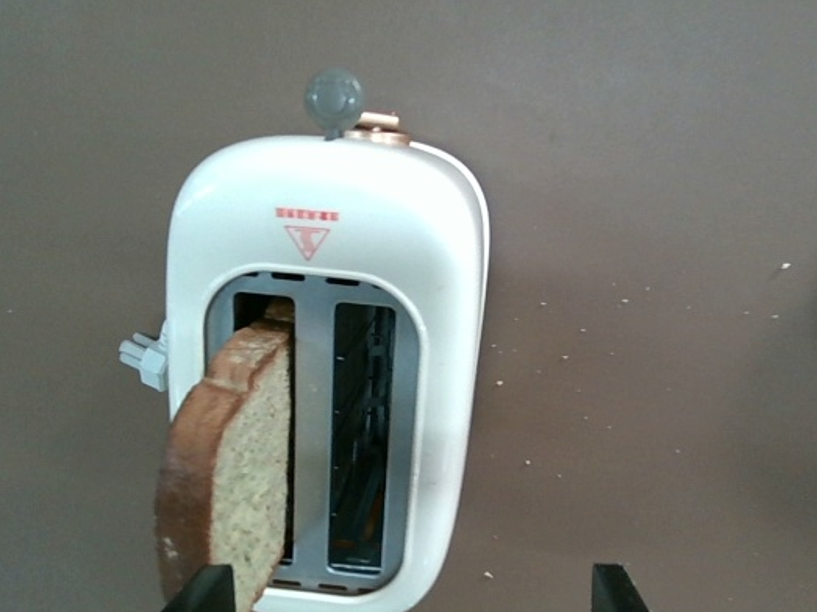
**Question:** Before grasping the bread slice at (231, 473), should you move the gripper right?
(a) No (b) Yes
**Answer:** (a)

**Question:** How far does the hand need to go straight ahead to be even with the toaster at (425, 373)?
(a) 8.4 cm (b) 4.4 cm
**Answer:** (a)

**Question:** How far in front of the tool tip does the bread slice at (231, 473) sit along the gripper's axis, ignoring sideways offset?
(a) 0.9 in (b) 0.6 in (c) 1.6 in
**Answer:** (c)

